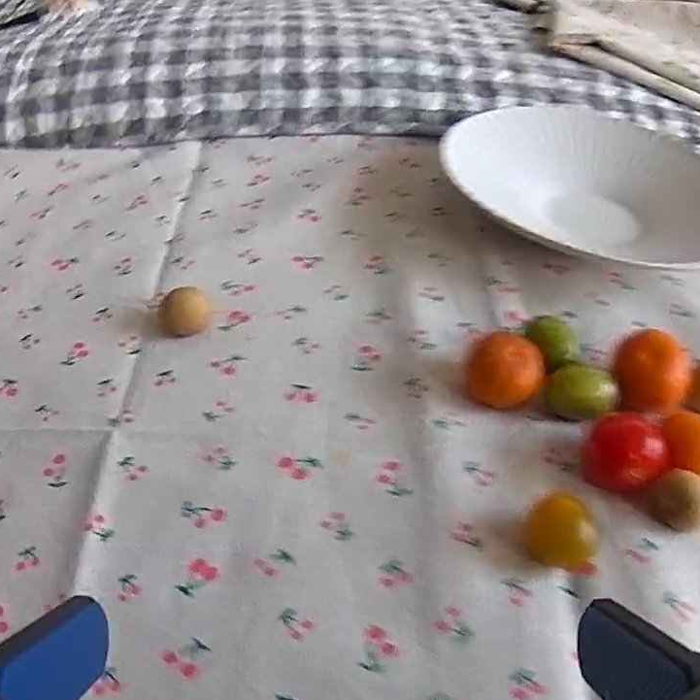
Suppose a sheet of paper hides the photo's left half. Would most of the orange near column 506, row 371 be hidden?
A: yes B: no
B
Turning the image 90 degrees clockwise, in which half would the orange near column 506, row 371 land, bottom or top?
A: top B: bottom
B
